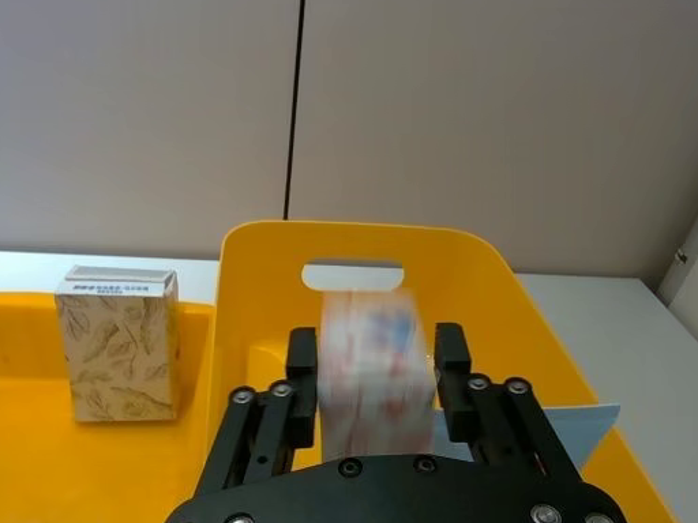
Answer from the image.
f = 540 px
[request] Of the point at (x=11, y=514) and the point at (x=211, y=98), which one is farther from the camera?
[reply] The point at (x=211, y=98)
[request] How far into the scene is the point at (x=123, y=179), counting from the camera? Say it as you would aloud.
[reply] Forty-four centimetres
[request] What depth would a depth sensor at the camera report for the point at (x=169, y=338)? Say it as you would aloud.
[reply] Twenty-nine centimetres
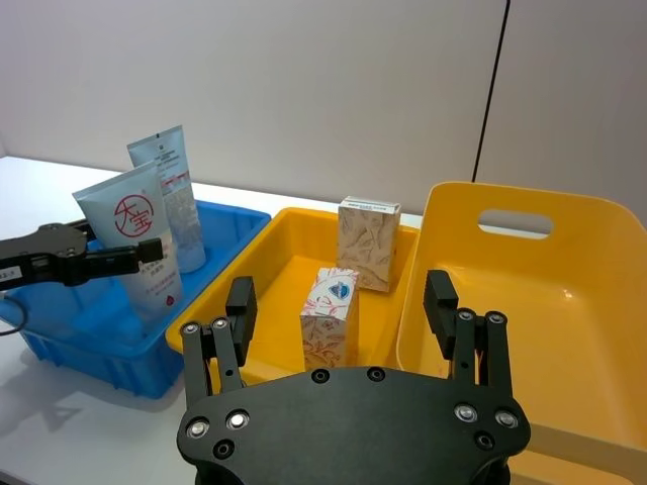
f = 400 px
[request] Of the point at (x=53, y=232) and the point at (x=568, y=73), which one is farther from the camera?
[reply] The point at (x=568, y=73)
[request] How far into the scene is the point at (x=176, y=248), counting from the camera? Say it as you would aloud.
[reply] Forty-three centimetres
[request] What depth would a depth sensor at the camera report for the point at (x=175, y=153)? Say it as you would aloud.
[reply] Forty-one centimetres
